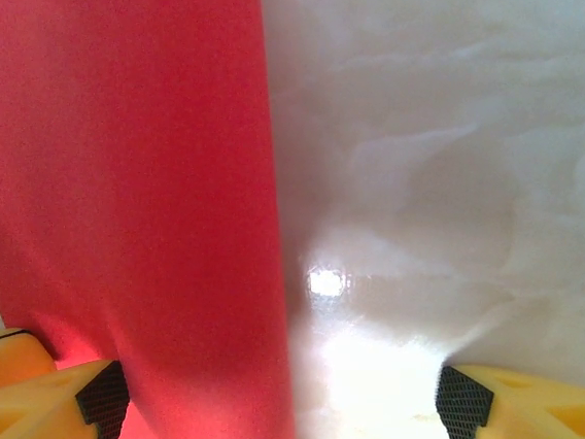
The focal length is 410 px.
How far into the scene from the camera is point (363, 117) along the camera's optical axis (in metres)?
0.072

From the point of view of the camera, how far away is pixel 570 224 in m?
0.072

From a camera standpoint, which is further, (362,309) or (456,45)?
(362,309)

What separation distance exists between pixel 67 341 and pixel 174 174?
6.1 cm

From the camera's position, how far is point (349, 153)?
0.244 feet

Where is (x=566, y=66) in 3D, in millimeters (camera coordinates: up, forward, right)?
(24, 63, 42)

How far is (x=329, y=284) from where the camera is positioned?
0.086 m

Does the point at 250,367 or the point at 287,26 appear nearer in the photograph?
the point at 287,26

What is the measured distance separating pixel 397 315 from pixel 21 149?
0.288 feet

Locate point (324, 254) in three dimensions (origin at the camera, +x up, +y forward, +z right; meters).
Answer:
(-0.007, 0.084, 0.007)

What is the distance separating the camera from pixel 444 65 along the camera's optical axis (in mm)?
66

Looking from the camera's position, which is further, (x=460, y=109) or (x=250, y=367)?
(x=250, y=367)

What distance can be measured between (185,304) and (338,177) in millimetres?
44

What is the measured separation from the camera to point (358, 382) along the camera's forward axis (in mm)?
96

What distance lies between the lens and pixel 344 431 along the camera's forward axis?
0.103 m

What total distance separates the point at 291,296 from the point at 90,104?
0.056 meters

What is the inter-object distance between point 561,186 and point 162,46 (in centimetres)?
7.3

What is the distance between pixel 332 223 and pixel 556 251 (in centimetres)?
4.1

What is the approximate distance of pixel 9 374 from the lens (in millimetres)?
95

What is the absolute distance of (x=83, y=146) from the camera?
0.081m

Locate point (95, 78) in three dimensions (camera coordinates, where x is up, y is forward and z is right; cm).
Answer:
(2.6, 7.5, -3.7)
